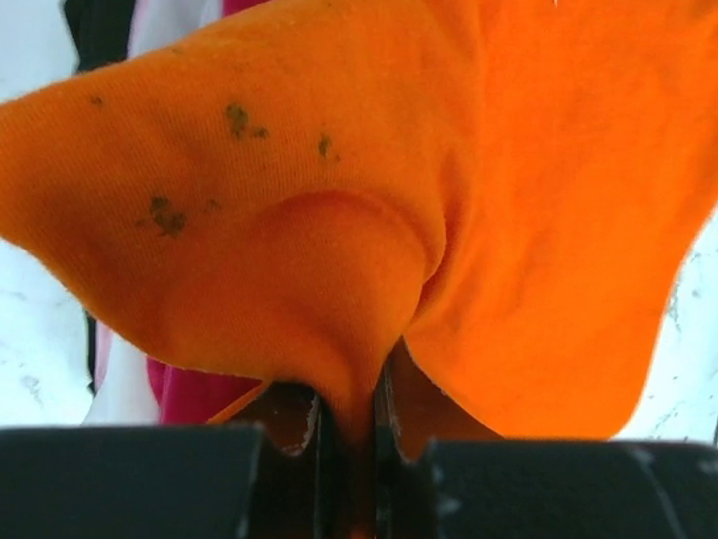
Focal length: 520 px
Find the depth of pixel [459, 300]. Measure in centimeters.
The camera is 16.7cm from pixel [459, 300].
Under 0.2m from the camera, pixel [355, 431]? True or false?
true
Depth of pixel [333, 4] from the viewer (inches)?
The depth is 4.4in.
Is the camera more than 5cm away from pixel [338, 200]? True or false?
true
